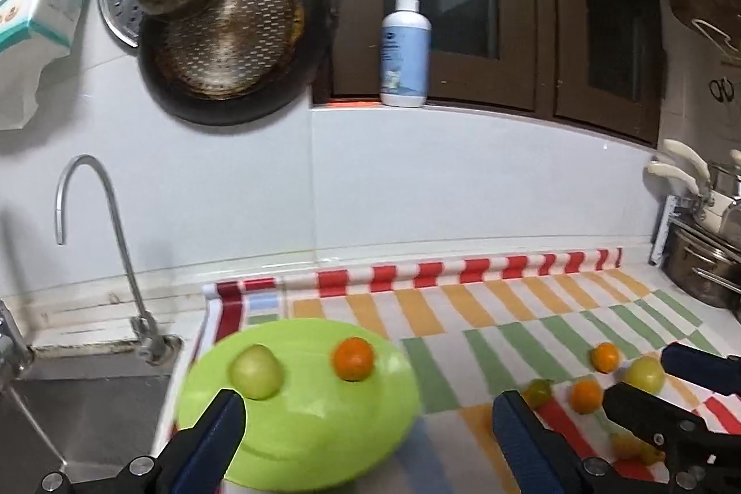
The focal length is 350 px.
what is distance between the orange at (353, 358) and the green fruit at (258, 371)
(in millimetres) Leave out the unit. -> 88
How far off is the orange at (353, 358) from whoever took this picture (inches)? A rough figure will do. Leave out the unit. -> 13
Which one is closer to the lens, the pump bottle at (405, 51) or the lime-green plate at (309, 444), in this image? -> lime-green plate
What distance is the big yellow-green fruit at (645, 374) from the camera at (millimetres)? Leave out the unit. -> 280
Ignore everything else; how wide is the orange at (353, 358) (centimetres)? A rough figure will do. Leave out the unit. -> 4
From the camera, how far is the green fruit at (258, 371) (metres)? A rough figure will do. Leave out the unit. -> 0.30
